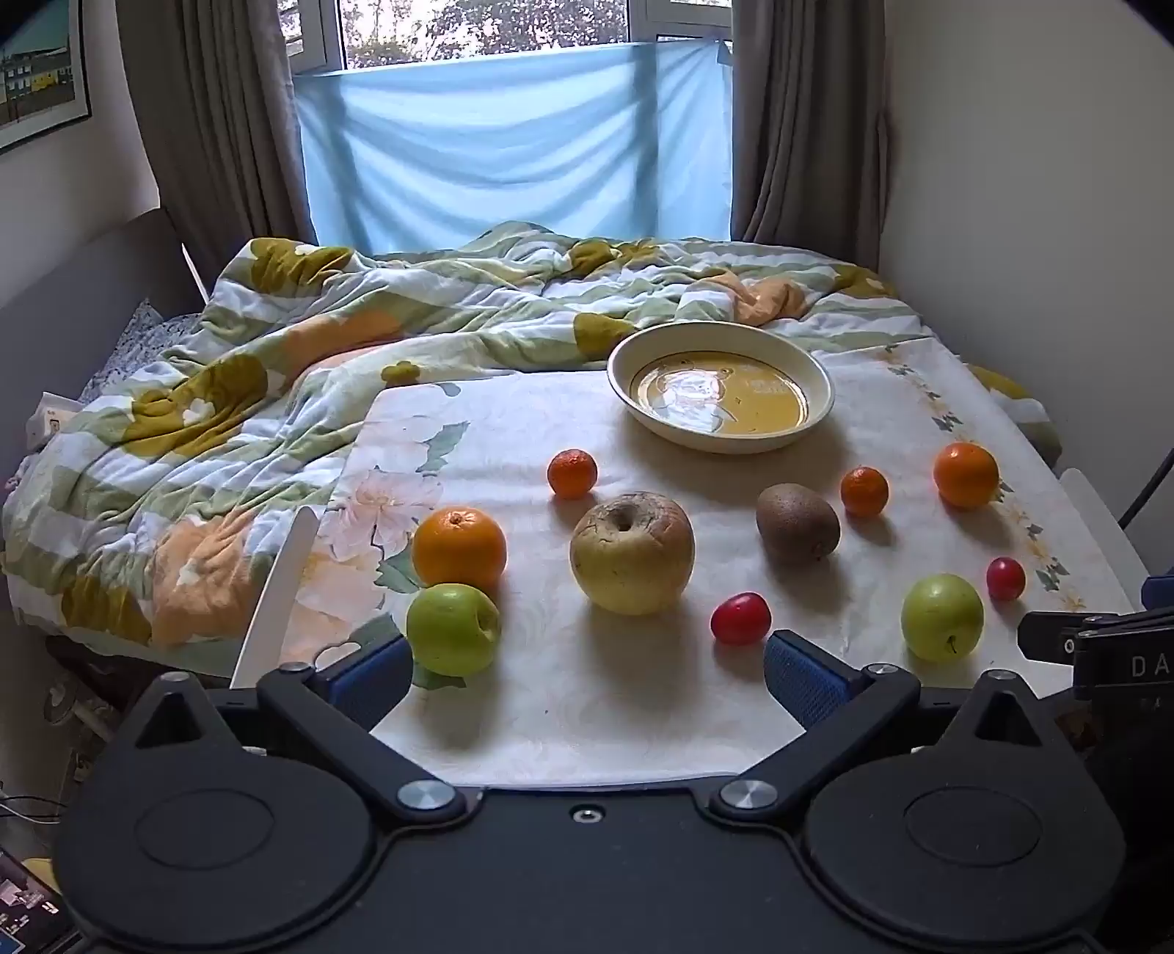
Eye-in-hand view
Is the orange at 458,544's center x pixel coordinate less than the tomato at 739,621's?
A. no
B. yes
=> B
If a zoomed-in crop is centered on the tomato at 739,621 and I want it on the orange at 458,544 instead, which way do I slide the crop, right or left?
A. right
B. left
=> B
